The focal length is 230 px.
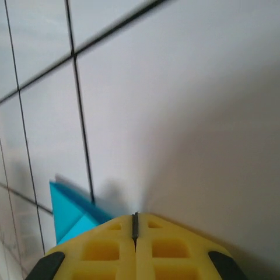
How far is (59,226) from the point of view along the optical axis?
5.95 inches

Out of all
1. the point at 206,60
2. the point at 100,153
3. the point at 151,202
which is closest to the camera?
the point at 206,60

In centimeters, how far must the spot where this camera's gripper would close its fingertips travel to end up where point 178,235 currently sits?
2.5

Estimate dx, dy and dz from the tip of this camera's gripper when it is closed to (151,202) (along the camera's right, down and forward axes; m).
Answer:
(0.006, -0.011, -0.001)

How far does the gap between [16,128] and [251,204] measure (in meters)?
0.21

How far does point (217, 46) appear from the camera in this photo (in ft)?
0.21

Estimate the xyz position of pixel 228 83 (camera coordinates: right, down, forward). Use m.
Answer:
(0.024, -0.015, 0.063)

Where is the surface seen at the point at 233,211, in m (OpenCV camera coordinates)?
(0.027, 0.021, 0.067)

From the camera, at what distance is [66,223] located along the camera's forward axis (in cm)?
14.0

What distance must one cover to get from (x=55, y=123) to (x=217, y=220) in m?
0.11

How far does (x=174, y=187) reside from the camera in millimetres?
82

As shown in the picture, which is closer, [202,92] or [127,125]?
[202,92]

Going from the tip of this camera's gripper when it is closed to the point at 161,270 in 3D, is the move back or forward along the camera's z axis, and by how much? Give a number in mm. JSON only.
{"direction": "back", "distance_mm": 35}

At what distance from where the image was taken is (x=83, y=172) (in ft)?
0.42

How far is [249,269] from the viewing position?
66 mm

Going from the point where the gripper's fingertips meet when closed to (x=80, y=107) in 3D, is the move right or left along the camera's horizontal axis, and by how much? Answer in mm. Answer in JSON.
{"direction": "left", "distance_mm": 29}

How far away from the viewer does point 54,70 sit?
0.14 m

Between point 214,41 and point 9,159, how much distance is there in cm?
24.9

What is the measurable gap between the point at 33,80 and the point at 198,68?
0.443ft

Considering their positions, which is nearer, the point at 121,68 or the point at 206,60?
the point at 206,60

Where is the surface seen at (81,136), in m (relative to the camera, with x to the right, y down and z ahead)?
(-0.031, -0.002, 0.123)

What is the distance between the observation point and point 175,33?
0.07 m

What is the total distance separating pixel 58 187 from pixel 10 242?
0.766 feet

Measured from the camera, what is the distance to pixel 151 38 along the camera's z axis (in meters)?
0.08

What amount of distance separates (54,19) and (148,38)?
78 millimetres

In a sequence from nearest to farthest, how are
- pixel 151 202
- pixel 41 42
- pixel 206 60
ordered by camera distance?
pixel 206 60 < pixel 151 202 < pixel 41 42

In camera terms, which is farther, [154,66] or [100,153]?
[100,153]
